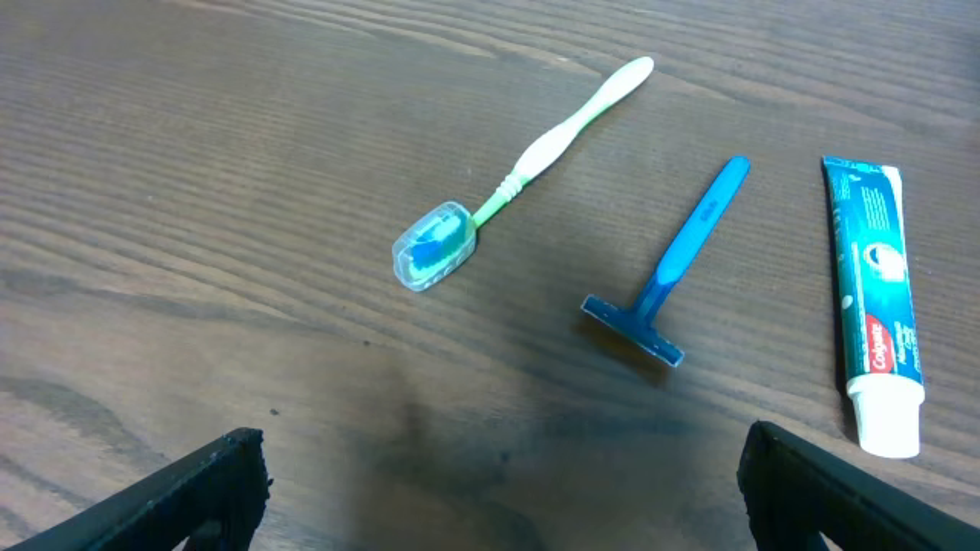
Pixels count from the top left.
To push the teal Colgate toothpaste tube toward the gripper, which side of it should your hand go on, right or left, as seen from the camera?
Right
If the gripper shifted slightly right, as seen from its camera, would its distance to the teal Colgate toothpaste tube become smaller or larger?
Smaller
